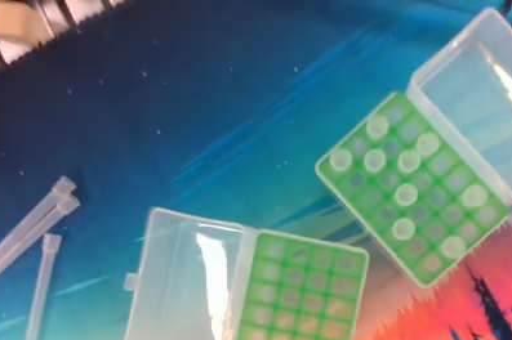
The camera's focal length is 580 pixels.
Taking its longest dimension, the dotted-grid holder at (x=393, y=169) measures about 121 mm.
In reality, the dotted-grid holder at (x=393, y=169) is 85 mm wide.
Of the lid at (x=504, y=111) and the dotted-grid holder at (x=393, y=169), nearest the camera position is the dotted-grid holder.
